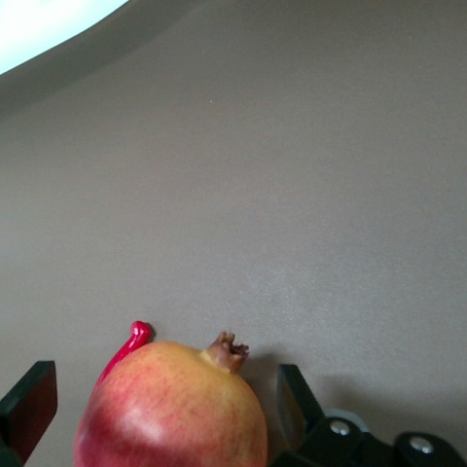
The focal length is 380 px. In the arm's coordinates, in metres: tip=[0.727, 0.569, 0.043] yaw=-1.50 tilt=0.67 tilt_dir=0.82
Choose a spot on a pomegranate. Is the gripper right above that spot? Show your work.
Pomegranate: at (173, 413)
Where the gripper would land: (170, 372)
Gap right in the image: about 0.015 m
Gap up in the image: about -0.014 m
Image right, in the arm's axes = (cos(yaw), sin(yaw)) = (cos(-1.50), sin(-1.50)) = (0.071, -0.997)
Image up, in the arm's axes = (-sin(yaw), cos(yaw)) = (0.997, 0.071)
Move = gap right * image right + gap up * image up = 0.015 * (0.071, -0.997) + (-0.014) * (0.997, 0.071) = (-0.013, -0.016) m
New position = tip + move = (0.727, 0.569) + (-0.013, -0.016) = (0.714, 0.553) m
Distance to move = sqrt((-0.013)^2 + (-0.016)^2) = 0.021 m
Lined up (within 0.02 m)? 0.021 >= 0.02, so no
